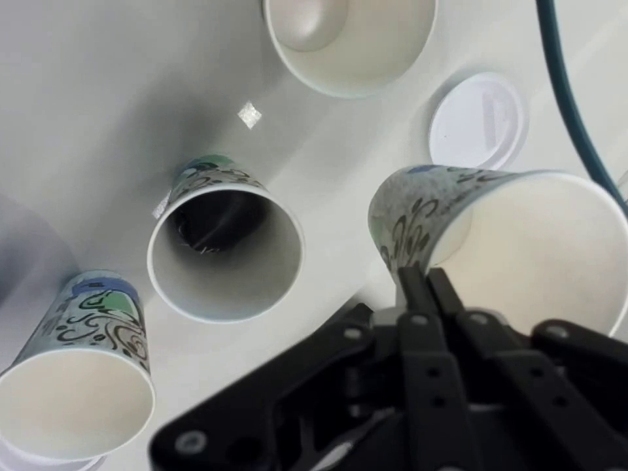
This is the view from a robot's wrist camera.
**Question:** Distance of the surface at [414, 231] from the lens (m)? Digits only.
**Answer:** 0.180

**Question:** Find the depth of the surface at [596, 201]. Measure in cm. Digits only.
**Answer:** 17.1

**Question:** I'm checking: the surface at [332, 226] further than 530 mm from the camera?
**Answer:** no

